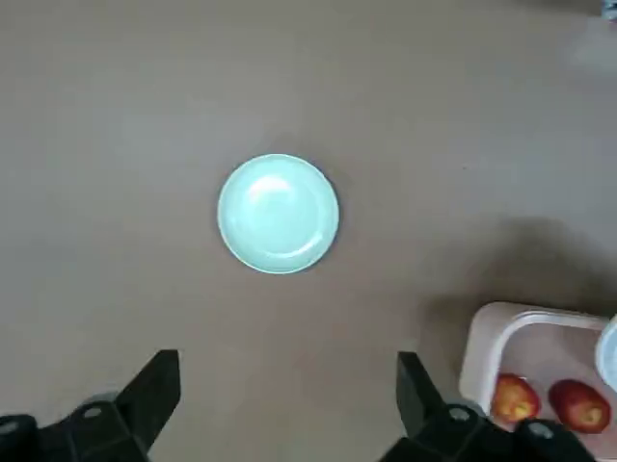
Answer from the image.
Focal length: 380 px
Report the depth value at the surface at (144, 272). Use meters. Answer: That's 0.670 m.
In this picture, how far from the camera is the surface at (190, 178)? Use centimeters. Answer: It's roughly 64.9 cm from the lens.
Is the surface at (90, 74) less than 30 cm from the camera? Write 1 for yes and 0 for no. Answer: 0
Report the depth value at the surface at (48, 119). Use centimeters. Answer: Around 64.9 cm.
